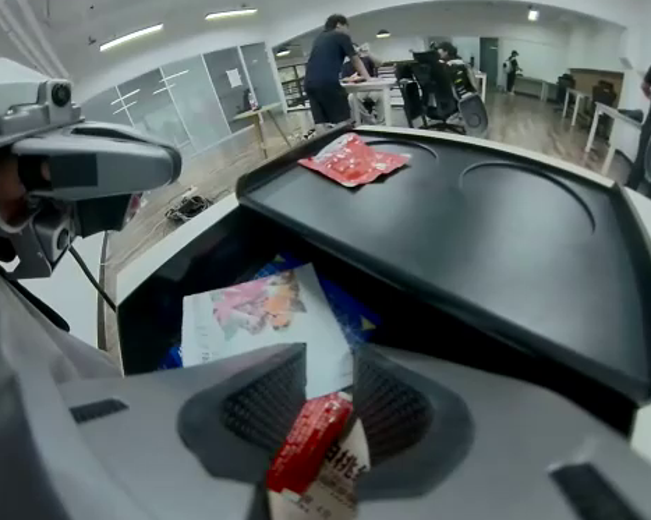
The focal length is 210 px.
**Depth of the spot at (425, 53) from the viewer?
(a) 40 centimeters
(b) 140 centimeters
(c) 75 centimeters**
b

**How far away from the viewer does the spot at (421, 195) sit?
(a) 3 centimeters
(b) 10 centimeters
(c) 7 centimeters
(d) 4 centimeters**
b

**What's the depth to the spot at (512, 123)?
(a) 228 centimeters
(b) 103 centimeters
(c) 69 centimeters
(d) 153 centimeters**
a

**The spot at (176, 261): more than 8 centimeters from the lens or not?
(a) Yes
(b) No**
a

